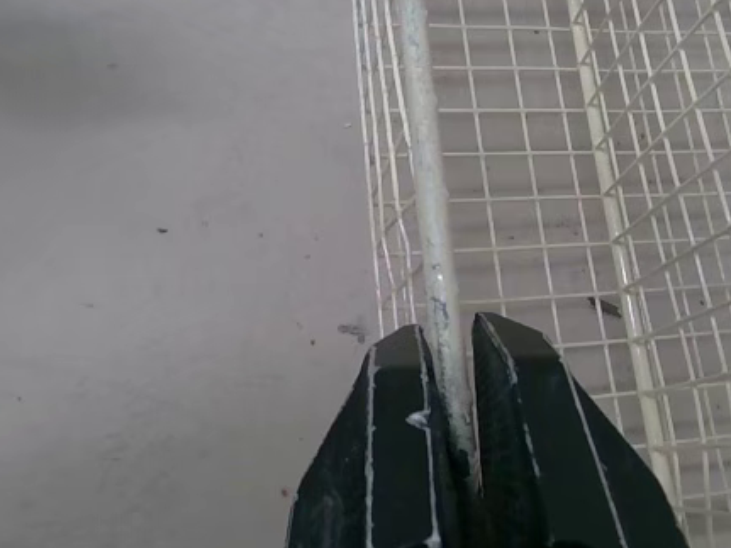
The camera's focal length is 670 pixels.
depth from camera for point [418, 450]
2.6 inches
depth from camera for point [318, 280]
7.0 inches
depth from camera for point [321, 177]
7.3 inches
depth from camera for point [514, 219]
7.4 inches
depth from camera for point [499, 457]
2.8 inches
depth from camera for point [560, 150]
7.7 inches
